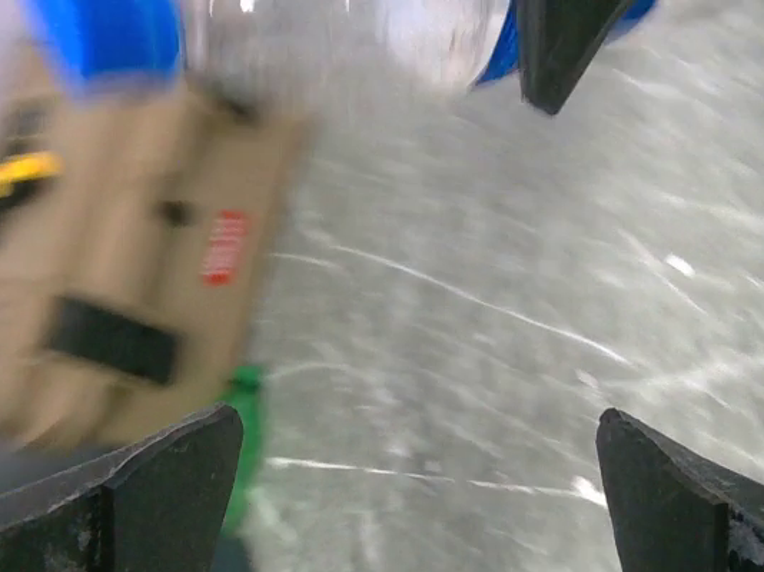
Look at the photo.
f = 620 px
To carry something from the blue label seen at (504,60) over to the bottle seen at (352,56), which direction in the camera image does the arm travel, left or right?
left
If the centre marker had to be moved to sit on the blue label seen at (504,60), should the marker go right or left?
right
